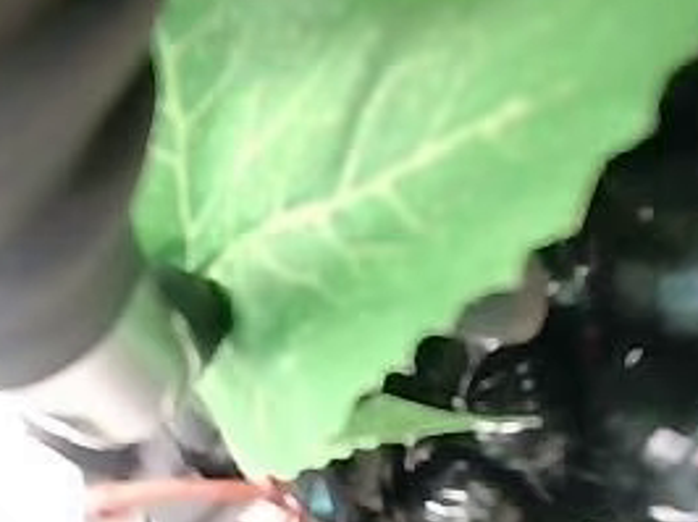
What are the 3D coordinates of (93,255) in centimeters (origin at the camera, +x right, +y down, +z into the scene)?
(-2.1, -0.1, 6.7)

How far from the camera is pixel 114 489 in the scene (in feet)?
0.76

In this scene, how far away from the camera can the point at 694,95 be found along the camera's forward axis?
0.11 m

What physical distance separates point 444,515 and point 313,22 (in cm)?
7.5

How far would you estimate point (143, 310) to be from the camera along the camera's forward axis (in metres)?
0.09

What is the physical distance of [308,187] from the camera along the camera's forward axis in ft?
0.33

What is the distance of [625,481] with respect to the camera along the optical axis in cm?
11.5

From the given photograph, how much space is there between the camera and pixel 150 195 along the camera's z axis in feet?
0.35

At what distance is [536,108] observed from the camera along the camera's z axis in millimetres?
90

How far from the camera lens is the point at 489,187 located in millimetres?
93

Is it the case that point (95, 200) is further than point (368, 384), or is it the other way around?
point (368, 384)

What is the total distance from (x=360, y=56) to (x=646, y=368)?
0.06 meters

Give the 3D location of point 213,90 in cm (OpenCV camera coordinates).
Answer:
(-1.6, -2.0, 9.9)

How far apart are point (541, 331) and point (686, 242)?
20 millimetres

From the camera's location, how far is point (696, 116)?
11.5 cm

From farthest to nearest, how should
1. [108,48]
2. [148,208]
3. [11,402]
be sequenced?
1. [148,208]
2. [11,402]
3. [108,48]

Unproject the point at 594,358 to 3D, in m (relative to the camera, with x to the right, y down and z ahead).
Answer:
(0.033, 0.014, 0.121)

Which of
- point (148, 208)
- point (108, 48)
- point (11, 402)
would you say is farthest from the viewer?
point (148, 208)

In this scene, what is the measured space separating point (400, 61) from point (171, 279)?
0.04 m

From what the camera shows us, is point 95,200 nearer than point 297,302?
Yes

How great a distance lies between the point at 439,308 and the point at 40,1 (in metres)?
0.06
